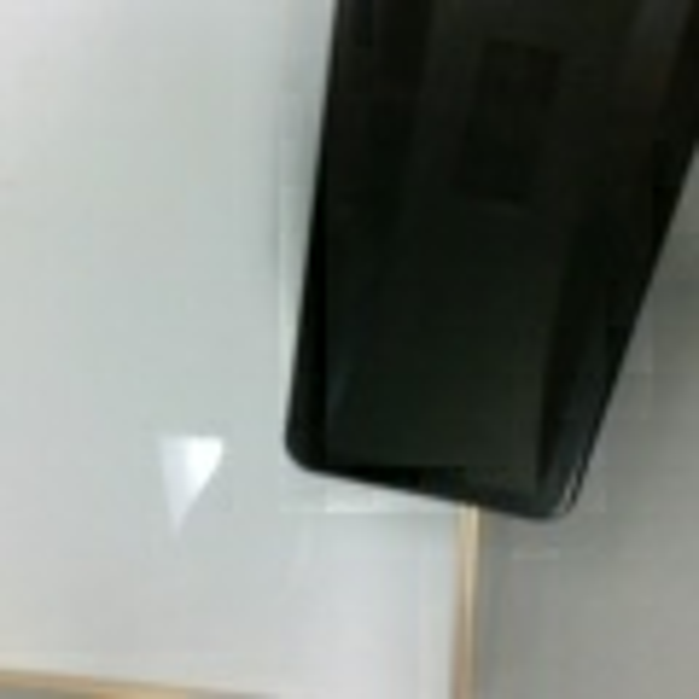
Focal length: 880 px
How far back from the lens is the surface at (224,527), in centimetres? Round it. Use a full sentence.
In camera coordinates, the surface at (224,527) has a depth of 20 centimetres.
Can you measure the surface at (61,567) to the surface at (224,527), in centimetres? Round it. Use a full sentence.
Measured in 3D, the distance from the surface at (61,567) to the surface at (224,527) is 4 centimetres.
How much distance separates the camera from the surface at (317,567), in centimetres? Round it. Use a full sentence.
From the lens, the surface at (317,567) is about 20 centimetres away.
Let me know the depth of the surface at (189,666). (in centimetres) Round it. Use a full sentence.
From the look of it, the surface at (189,666) is 22 centimetres from the camera.
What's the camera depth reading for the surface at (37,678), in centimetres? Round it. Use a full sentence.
Looking through the camera, the surface at (37,678) is about 23 centimetres away.
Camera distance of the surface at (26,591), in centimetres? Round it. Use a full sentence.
The surface at (26,591) has a depth from the camera of 22 centimetres.
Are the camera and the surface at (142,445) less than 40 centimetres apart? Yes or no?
yes
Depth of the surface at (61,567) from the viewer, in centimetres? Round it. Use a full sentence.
In camera coordinates, the surface at (61,567) has a depth of 21 centimetres.
